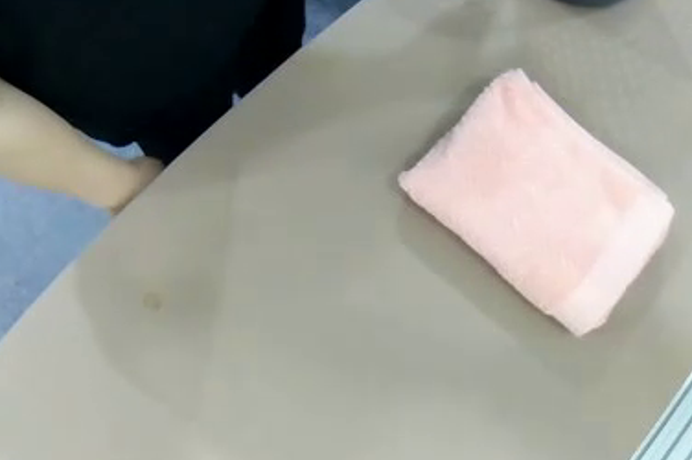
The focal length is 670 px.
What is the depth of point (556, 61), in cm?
80.2
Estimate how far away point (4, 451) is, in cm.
62.6
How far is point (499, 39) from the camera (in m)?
0.801
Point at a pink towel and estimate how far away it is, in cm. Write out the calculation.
Pixel: (558, 212)
Endpoints: (456, 126), (633, 278)
Size in the image = √((633 − 456)² + (278 − 126)²) = 233 px
True size ≈ 24.9 cm
Distance from the camera = focal length × true size ÷ size in the image = 670 × 24.9 ÷ 233 = 71.6 cm
